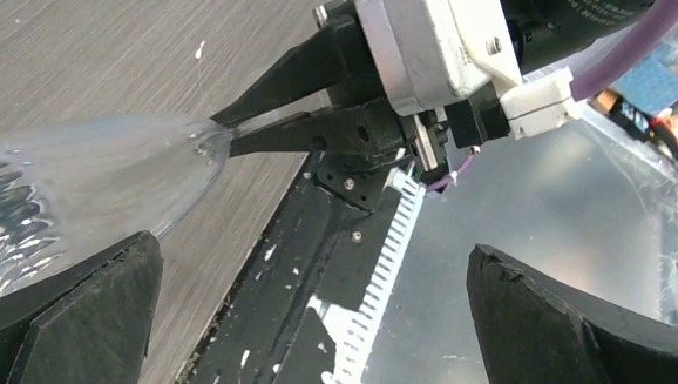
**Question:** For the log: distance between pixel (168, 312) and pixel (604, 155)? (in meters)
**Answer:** 0.637

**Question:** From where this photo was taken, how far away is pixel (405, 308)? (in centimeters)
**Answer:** 48.5

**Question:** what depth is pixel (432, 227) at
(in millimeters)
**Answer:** 545

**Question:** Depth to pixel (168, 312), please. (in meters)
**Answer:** 0.396

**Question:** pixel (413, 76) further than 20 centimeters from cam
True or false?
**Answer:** False.

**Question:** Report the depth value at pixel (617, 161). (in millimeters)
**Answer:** 743

